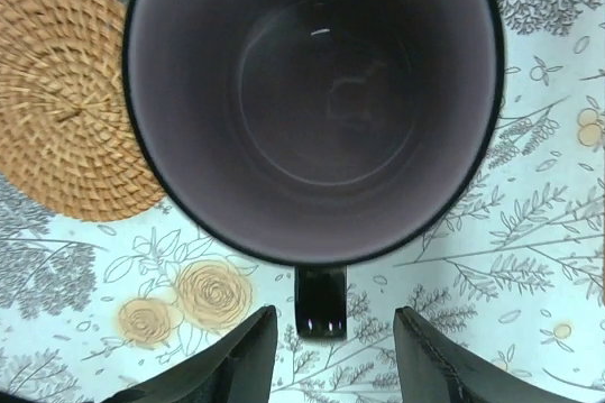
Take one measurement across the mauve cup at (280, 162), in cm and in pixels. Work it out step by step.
Physical size ~ 8.0 cm
Edge pixels: (148, 162), (479, 162)
Apparent size = 479 - 148 = 331 px
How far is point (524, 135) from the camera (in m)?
0.19
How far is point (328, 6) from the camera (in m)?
0.17
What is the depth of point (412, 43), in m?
0.15
